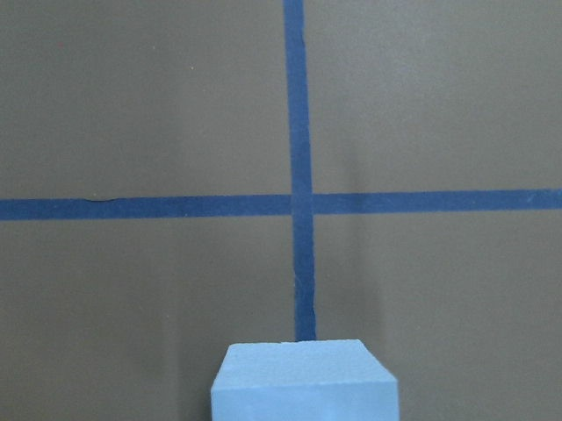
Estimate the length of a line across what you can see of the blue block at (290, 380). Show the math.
Physical size: about 6.0 cm
Edges: (214, 380), (396, 380)
Apparent size = 396 - 214 = 182 px
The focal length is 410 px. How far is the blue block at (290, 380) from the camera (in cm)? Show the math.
Distance from the camera = focal length * physical size / apparent size = 410 * 6.0 / 182 = 13.5 cm
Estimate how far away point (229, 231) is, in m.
0.19
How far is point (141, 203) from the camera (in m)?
0.19
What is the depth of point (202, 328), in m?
0.19
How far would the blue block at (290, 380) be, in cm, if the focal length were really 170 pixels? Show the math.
Distance from the camera = focal length * physical size / apparent size = 170 * 6.0 / 182 = 5.6 cm
